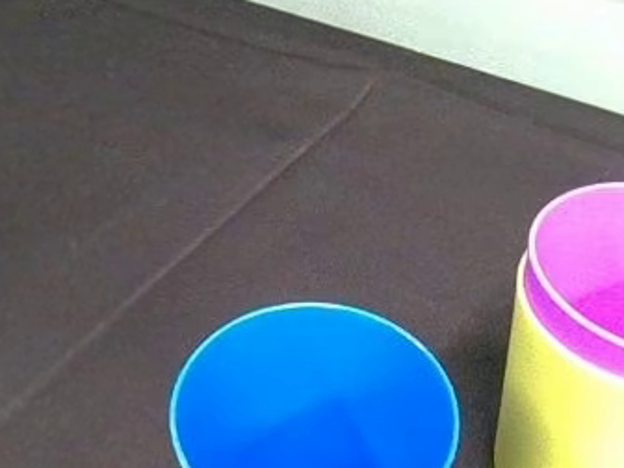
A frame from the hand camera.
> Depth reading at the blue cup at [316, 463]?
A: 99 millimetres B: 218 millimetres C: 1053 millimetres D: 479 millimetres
B
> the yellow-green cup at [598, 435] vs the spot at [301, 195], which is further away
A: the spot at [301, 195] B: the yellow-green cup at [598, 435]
A
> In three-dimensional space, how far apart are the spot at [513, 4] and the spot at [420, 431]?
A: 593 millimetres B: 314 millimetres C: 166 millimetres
A
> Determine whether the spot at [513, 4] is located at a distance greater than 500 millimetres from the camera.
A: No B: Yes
B
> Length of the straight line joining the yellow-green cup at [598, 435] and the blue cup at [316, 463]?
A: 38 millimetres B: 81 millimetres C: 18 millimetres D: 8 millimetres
B
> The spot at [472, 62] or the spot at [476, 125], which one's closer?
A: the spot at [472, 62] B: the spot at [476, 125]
B
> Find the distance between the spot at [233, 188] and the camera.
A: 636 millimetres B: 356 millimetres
B
